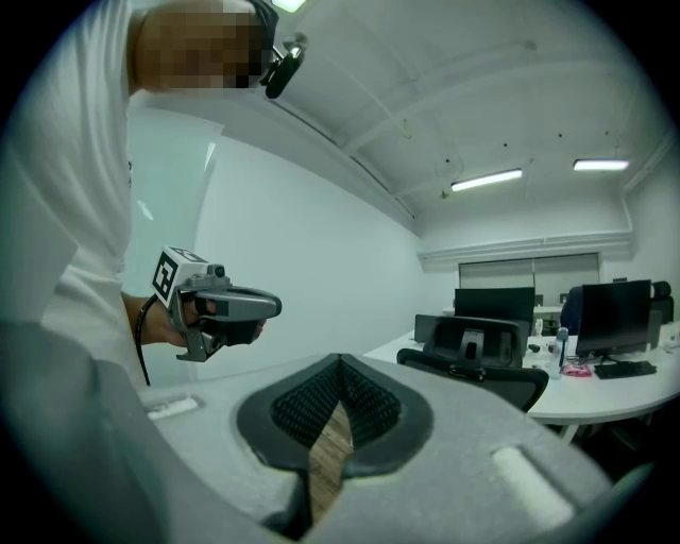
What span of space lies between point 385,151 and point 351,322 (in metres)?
3.00

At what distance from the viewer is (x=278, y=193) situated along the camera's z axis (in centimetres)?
151.5

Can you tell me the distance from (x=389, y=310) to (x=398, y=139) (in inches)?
117.35

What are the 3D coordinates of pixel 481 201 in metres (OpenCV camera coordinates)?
(3.330, -1.725, 2.914)

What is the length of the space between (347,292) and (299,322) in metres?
0.76

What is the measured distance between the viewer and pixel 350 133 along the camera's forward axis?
2.15m

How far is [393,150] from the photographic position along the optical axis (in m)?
2.42

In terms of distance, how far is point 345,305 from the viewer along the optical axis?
202.8 cm

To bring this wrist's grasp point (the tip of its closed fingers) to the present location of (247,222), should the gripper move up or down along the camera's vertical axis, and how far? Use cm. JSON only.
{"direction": "up", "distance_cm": 51.5}

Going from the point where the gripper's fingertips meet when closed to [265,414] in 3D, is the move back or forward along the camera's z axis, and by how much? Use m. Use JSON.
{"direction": "back", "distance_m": 0.058}

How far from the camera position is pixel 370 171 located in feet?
9.64

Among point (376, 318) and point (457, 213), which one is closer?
point (376, 318)

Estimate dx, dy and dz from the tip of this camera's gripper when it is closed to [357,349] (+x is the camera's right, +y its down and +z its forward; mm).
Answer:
(216, 998, 1990)

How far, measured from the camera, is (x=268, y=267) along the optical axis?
1412mm

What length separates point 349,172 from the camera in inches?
104.08

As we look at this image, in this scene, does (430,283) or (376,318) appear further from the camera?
(430,283)

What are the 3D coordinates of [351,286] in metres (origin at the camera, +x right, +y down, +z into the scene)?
(0.116, 0.172, 2.115)

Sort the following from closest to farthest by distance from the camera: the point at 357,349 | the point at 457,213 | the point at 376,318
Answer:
the point at 357,349, the point at 376,318, the point at 457,213

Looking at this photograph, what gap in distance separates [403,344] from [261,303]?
4.516ft

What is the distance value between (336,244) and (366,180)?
1865 millimetres

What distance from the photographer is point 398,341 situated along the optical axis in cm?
137.5

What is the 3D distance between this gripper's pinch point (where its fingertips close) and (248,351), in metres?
1.50

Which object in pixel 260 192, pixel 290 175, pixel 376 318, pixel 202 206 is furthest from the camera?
pixel 376 318

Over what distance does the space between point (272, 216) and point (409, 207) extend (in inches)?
150.48

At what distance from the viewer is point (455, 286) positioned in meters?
3.58

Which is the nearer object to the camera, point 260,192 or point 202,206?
point 202,206

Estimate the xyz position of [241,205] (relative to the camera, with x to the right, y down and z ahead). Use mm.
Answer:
(-921, -622, 1260)
